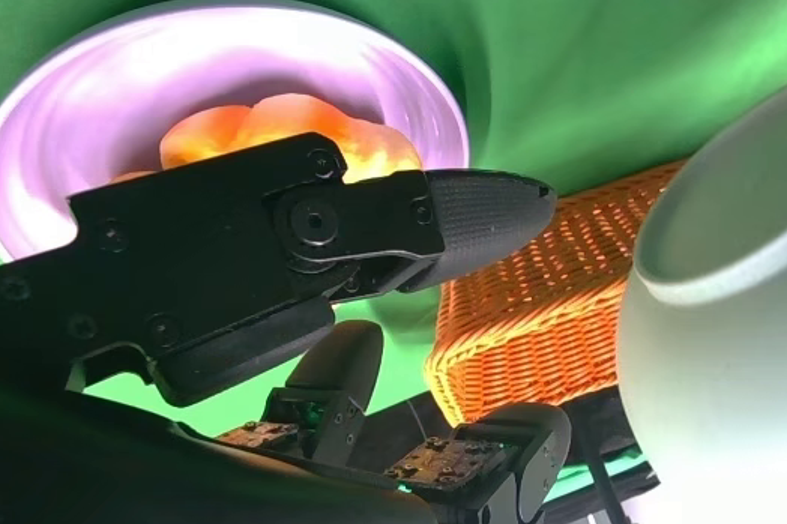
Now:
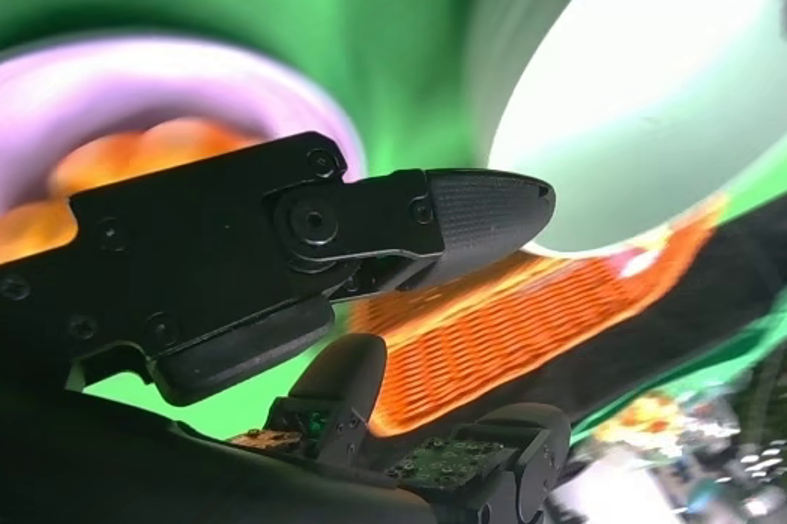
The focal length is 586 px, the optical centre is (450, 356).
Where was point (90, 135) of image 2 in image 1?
[202, 105]
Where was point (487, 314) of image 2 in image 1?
[579, 319]
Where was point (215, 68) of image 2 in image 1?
[328, 41]
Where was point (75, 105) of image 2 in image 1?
[185, 74]
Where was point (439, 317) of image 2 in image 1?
[532, 322]
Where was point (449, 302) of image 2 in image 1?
[545, 307]
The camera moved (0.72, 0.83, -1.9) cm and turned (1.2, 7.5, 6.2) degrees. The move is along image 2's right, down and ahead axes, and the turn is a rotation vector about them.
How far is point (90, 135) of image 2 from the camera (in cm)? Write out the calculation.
Same point in image 1: (202, 105)
Lens distortion: small
With the camera's turn undone = (202, 105) rotated by (-1.2, -7.5, -6.2) degrees = (81, 136)
Parallax in x = 81 − 90 = -9 px, too small to triangulate
Estimated depth ≈ 22.4 cm
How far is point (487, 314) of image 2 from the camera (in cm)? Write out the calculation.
Same point in image 1: (579, 319)
Lens distortion: small
With the camera's turn undone = (579, 319) rotated by (-1.2, -7.5, -6.2) degrees = (496, 323)
Parallax in x = 496 − 487 = 9 px, too small to triangulate
Estimated depth ≈ 51.1 cm
